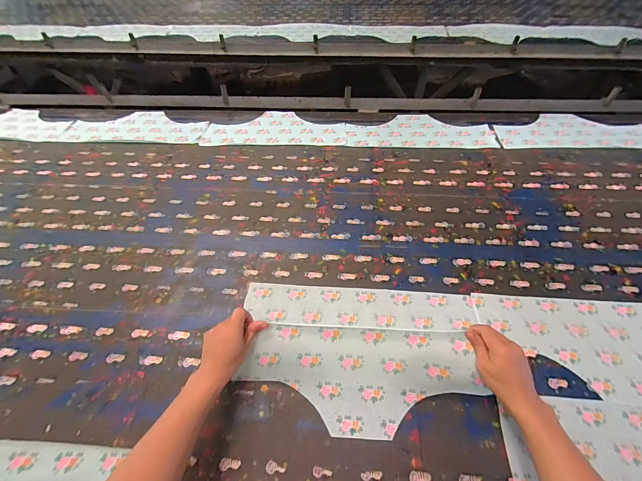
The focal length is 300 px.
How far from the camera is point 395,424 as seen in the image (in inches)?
19.94

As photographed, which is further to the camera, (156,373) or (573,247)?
(573,247)

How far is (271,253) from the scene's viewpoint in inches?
28.30

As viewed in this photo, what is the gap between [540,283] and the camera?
2.141 ft

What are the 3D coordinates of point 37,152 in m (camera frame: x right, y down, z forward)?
(-0.971, -0.303, 1.012)

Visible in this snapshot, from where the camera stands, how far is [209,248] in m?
0.73

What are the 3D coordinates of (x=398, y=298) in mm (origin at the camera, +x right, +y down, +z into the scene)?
(168, 125, 641)

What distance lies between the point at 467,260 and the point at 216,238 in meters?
0.61

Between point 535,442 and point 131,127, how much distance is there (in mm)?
1362

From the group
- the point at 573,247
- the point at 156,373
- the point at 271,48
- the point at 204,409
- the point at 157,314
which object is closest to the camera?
the point at 204,409

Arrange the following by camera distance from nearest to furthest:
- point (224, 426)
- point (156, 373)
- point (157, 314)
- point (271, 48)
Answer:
point (224, 426) → point (156, 373) → point (157, 314) → point (271, 48)

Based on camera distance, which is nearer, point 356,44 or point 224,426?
point 224,426

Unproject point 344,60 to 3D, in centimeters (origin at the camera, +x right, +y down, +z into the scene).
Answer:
(12.3, -94.9, 155.1)

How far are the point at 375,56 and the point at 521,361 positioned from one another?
1499 millimetres

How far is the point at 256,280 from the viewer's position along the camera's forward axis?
0.68 m

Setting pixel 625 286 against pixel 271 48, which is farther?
pixel 271 48

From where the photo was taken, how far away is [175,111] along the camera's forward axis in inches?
44.46

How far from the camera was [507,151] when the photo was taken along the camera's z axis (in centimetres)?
92.1

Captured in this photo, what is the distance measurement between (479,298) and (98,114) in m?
1.43

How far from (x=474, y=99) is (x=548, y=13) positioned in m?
1.22

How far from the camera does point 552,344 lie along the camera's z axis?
57.6 centimetres

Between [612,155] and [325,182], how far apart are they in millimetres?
854

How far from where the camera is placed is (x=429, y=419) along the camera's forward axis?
510 mm
